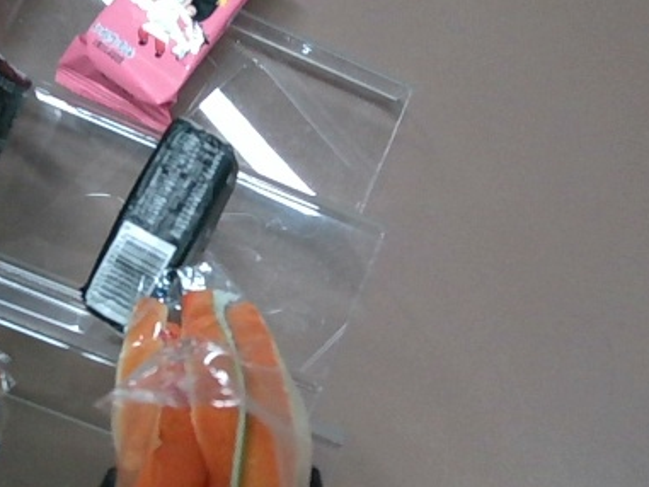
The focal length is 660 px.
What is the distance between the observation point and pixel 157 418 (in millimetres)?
129

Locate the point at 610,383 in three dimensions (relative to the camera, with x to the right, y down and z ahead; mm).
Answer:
(172, 85, 409)

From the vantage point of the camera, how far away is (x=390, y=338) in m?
0.382

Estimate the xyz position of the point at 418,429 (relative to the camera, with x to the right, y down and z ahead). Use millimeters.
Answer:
(54, 109, 385)

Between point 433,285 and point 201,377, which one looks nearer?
point 201,377

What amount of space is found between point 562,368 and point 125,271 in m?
0.288

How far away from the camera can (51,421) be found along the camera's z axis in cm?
34.3

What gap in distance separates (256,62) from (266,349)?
0.244 metres

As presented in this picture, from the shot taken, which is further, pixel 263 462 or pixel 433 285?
pixel 433 285

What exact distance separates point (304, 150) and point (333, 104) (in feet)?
0.102

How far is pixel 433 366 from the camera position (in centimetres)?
38.7

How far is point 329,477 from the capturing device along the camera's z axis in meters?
0.374

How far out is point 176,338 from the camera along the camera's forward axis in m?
0.164

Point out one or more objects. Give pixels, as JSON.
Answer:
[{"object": "clear acrylic display stand", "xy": [287, 203]}]

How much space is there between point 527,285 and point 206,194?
0.242 metres

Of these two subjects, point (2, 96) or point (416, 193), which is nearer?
point (2, 96)

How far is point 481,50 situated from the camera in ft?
1.295

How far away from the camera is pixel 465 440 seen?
391 millimetres
